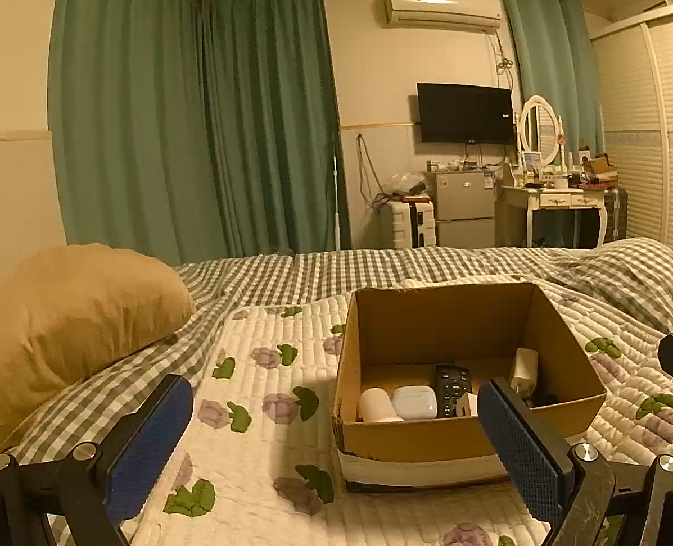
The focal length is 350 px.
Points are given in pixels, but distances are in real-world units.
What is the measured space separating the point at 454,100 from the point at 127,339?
2.457 meters

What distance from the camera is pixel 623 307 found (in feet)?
1.096

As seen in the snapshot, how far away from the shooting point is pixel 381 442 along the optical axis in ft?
0.720

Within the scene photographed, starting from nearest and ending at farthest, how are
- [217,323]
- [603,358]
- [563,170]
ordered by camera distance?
1. [603,358]
2. [217,323]
3. [563,170]

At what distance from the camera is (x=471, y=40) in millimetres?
2033

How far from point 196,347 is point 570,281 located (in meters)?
0.557

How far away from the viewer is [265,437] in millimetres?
302

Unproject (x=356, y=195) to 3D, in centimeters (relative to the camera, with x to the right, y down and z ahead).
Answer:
(13.8, -54.3, 239.2)

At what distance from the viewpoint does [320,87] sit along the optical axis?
2.225 metres

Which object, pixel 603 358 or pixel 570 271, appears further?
pixel 570 271

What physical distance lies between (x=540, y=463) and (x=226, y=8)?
296.9 cm

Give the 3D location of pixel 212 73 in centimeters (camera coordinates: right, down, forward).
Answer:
(-90.6, -147.1, 211.4)

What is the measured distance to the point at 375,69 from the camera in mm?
2144

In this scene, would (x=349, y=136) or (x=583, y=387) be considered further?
(x=349, y=136)

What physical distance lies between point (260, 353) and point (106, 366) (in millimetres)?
206

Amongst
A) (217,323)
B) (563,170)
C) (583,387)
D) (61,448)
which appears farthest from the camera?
(563,170)

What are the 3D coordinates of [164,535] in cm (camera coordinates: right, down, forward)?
(-9.9, 15.1, 13.7)

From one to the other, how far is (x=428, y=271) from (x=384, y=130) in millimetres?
1889

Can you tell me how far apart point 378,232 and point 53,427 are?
7.722 feet

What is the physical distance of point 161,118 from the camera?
1525 millimetres

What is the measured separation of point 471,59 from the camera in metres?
2.078

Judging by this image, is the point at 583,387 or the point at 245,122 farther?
the point at 245,122

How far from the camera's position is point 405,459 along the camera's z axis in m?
0.225
